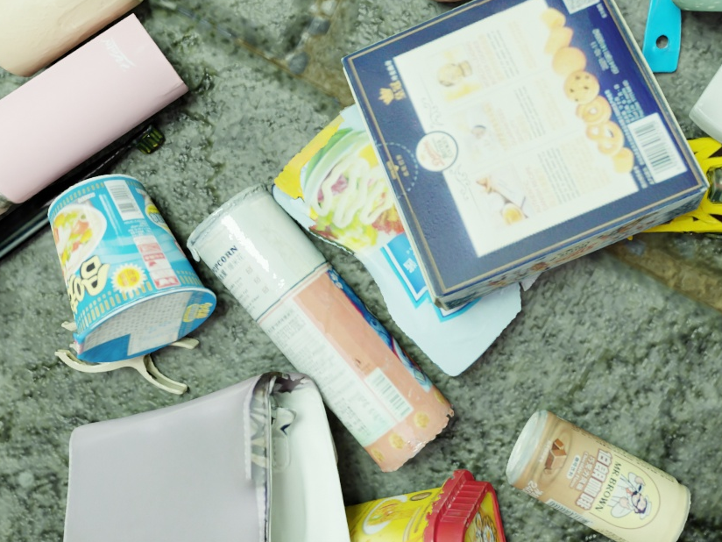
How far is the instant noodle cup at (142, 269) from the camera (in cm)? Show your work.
Opposite edges: (111, 174), (146, 354)
Physical span across the line of sight ~ 13.1 cm
Span in the image = sqrt((146 - 111)**2 + (354 - 174)**2) = 183 px
Focal length ~ 800 px
Distance from the camera = focal length * physical span / span in the image = 800 * 13.1 / 183 = 57.3 cm
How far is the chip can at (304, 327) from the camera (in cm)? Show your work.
Opposite edges: (217, 209), (424, 447)
Physical span across the line of sight ~ 22.5 cm
Span in the image = sqrt((424 - 217)**2 + (447 - 209)**2) = 315 px
Distance from the camera = focal length * physical span / span in the image = 800 * 22.5 / 315 = 57.1 cm
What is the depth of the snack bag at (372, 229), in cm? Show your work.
Opposite edges: (308, 142), (494, 341)
Physical span across the line of sight ~ 19.4 cm
Span in the image = sqrt((494 - 308)**2 + (341 - 142)**2) = 272 px
Distance from the camera = focal length * physical span / span in the image = 800 * 19.4 / 272 = 57.1 cm
